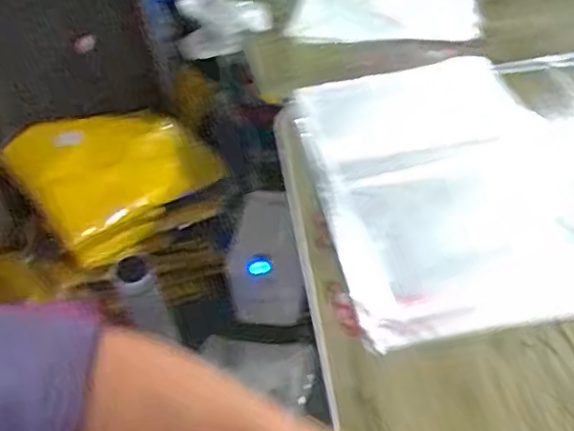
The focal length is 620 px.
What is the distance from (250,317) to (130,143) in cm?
35.0

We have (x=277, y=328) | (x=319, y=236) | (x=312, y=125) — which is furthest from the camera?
(x=277, y=328)

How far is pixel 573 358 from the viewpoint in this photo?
0.516 m

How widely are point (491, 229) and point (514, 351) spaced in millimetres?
135

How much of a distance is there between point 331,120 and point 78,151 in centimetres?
40.6

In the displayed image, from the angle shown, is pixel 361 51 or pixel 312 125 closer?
pixel 312 125

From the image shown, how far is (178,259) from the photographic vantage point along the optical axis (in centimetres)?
108.9

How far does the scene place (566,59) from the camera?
0.847 metres

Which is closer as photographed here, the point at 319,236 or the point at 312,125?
the point at 319,236

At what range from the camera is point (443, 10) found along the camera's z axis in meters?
1.067

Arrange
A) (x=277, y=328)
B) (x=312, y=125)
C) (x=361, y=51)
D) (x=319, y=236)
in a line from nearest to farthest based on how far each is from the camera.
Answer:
(x=319, y=236) → (x=312, y=125) → (x=361, y=51) → (x=277, y=328)

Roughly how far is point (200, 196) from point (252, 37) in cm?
26.4

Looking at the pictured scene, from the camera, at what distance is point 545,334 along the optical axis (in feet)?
1.756

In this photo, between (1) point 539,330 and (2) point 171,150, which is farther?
(2) point 171,150

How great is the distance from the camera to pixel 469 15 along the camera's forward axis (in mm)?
1073

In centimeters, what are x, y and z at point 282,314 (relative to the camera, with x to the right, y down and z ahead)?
(-0.7, 16.9, 105.1)

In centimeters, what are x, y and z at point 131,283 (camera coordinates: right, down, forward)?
(-22.8, 10.0, 92.0)

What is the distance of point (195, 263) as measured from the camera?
1.115 m

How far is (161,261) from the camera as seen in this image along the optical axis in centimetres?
107.0

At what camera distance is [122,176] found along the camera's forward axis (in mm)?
981

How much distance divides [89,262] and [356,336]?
0.519 meters

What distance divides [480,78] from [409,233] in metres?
0.306

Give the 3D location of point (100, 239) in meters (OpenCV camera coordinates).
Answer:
(-0.272, 0.035, 0.919)
